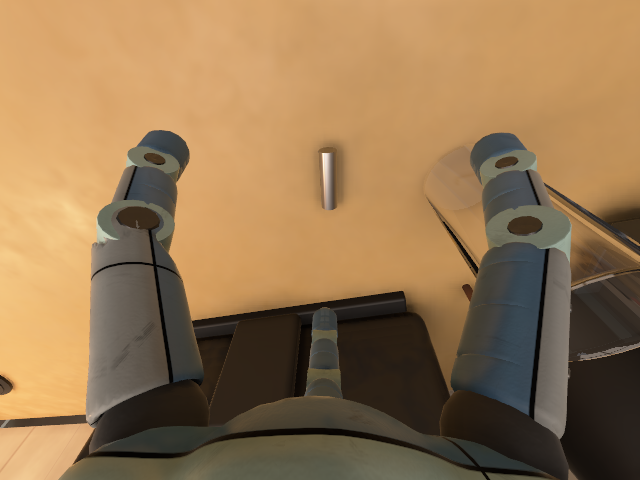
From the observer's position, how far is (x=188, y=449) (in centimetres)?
3.4

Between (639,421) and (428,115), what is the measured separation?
0.327 m

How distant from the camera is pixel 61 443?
68.4 centimetres

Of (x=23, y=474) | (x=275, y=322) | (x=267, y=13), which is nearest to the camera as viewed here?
(x=267, y=13)

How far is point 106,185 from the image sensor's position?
249 mm

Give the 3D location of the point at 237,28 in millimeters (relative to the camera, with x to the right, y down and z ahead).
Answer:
(-57, -147, 170)

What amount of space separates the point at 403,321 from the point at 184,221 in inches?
11.64

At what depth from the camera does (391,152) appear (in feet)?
0.720

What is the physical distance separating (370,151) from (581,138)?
0.177 meters

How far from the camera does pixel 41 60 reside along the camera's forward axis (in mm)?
185

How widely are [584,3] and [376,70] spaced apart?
0.133 m

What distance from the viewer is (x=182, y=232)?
0.932 ft

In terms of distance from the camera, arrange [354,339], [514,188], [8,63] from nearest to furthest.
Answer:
[514,188] → [8,63] → [354,339]

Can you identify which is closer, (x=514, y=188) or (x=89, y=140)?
(x=514, y=188)

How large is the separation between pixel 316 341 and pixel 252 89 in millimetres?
194

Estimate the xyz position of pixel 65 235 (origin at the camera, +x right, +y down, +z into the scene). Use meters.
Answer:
(-0.305, -0.005, 0.293)

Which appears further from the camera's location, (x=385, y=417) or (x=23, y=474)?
(x=23, y=474)

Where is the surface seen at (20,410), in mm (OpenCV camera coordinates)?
(-883, 503, 720)

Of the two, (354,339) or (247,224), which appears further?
(354,339)

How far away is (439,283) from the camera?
324 millimetres

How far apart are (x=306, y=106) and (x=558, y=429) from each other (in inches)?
8.55

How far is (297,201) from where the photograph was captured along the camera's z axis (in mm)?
254

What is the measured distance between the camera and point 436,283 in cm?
32.4
